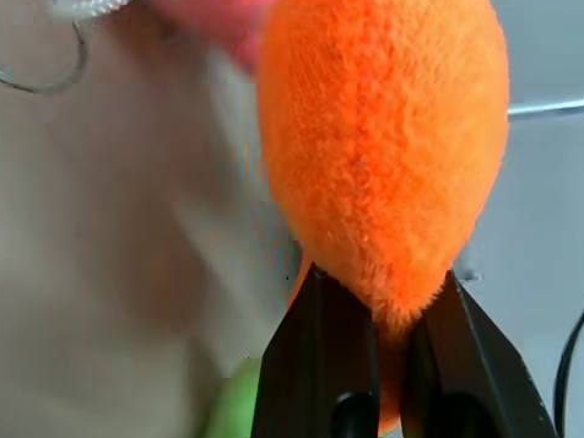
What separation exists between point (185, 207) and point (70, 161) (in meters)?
0.046

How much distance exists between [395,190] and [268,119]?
0.020 metres

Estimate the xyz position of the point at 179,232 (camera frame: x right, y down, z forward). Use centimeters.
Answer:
(-3.2, 0.4, 14.4)

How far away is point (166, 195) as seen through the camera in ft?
0.463

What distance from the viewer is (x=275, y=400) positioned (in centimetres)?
6.1

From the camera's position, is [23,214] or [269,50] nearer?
[269,50]

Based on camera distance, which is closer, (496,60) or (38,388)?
(496,60)

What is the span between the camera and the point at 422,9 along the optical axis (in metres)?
0.060

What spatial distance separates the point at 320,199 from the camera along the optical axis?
0.205 ft

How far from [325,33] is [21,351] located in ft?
0.254

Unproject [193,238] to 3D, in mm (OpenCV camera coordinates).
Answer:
(-30, 6, 151)

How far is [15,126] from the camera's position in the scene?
0.314 ft

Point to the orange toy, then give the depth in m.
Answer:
(383, 135), 0.059 m

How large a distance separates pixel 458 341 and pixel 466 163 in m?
0.024

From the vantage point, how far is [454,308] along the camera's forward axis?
67mm

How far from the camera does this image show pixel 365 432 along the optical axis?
0.061 metres

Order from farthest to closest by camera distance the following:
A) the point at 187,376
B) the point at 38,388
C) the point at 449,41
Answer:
the point at 187,376 > the point at 38,388 > the point at 449,41

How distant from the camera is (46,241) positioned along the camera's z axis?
0.099 meters
